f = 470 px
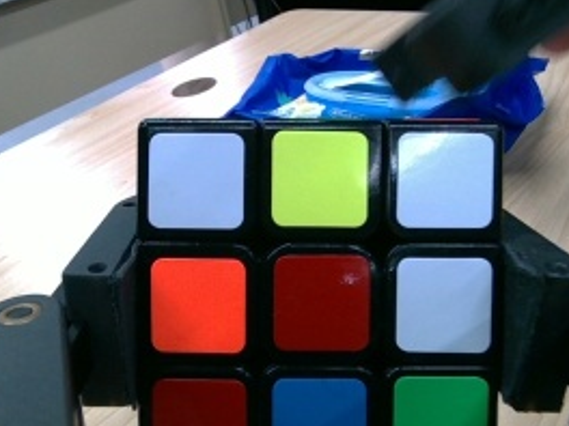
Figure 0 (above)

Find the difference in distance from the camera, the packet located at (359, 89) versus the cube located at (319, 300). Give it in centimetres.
23 centimetres
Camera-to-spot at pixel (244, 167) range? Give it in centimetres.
8 centimetres
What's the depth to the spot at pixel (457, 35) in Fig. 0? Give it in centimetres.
12 centimetres
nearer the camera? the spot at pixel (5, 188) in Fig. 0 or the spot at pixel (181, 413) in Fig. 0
the spot at pixel (181, 413) in Fig. 0
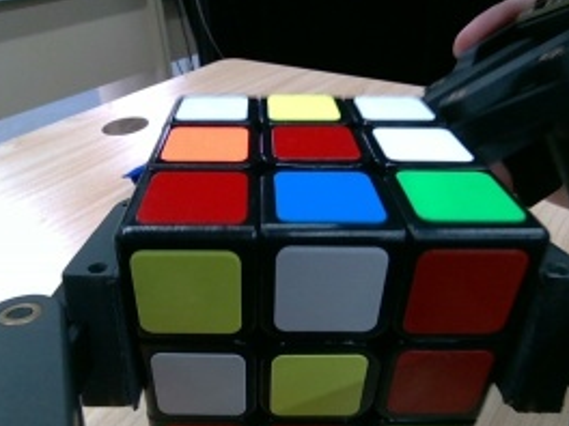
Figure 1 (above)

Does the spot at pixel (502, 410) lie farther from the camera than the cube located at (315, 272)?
yes
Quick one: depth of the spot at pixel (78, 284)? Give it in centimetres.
7 centimetres
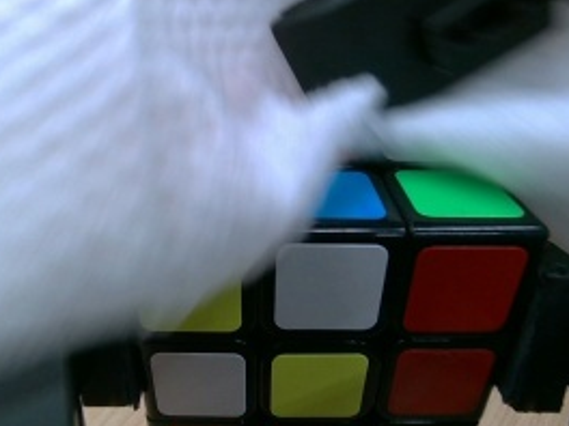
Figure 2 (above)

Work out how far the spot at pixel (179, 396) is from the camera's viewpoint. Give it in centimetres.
8 centimetres
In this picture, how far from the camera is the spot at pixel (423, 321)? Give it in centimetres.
7 centimetres
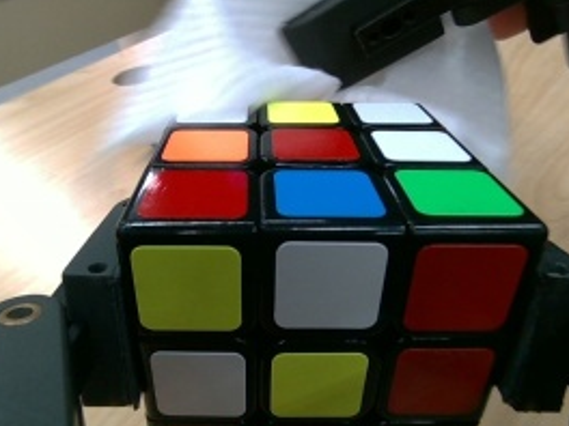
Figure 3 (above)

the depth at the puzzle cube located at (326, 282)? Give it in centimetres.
7 centimetres
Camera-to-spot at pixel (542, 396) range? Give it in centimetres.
8 centimetres
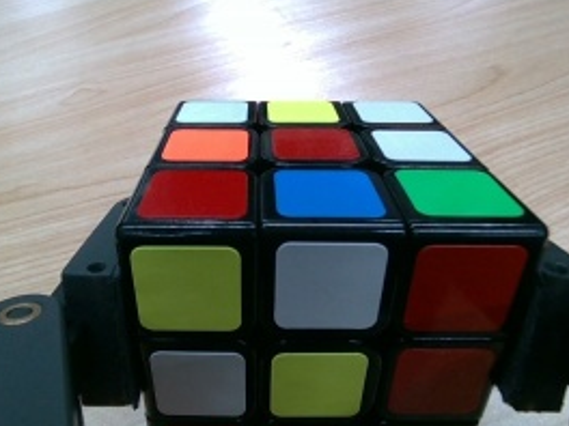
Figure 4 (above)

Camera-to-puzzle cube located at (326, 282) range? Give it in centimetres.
6 centimetres
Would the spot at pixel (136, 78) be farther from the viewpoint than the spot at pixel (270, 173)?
yes
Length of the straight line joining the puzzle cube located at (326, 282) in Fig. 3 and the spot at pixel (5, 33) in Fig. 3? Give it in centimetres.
163 centimetres
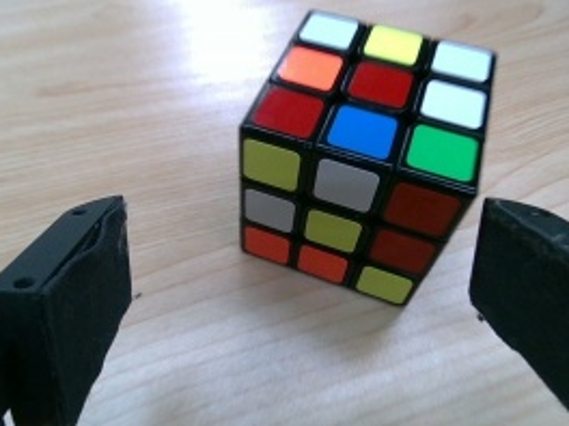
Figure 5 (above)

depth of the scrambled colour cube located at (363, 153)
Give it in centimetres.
11 centimetres
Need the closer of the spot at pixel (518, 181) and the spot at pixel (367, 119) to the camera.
the spot at pixel (367, 119)
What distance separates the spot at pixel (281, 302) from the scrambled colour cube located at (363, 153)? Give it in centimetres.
6 centimetres
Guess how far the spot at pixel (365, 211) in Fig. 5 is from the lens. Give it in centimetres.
12 centimetres
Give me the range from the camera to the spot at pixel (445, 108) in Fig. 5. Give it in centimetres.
11 centimetres
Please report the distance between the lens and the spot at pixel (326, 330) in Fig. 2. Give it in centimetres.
7 centimetres
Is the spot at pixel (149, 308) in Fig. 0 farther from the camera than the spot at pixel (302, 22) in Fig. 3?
no
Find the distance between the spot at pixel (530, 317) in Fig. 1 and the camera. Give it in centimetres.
7 centimetres
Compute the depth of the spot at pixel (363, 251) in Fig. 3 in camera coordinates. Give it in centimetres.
7 centimetres
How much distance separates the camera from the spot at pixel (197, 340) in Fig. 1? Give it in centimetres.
7 centimetres
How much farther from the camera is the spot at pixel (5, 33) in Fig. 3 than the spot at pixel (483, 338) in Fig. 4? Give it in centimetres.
128 centimetres
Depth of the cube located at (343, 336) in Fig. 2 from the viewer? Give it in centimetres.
7 centimetres
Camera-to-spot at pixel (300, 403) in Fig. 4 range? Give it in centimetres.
7 centimetres
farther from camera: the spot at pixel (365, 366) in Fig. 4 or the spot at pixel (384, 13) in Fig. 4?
the spot at pixel (384, 13) in Fig. 4
